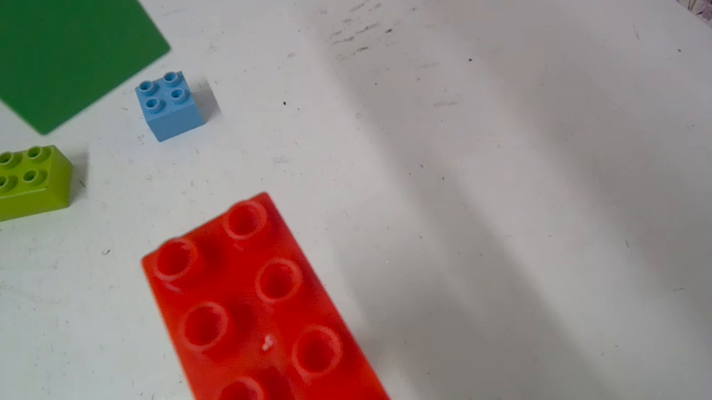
Need depth of the red eight-stud brick at (274, 359) from the camera. [cm] Roughly is fine. Write numbers in words.
Eight centimetres.
Confirm or deny: the small blue brick at (169, 105) is wider than 6 centimetres.
No.
Could you work out the distance between the red eight-stud brick at (274, 359) and the lime oblong brick at (0, 187) (cm)? Roughly is fine. Write numbers in words.
Twenty-five centimetres.
